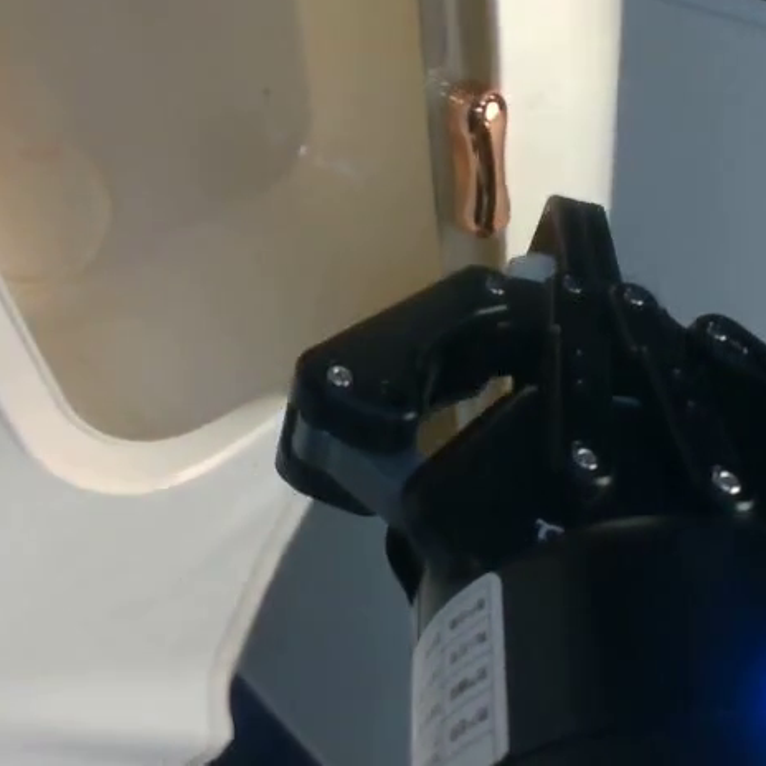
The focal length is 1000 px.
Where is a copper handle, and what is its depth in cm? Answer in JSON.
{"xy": [474, 106], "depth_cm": 25.8}
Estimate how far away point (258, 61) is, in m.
0.509
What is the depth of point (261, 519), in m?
0.682
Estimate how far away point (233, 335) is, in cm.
48.6
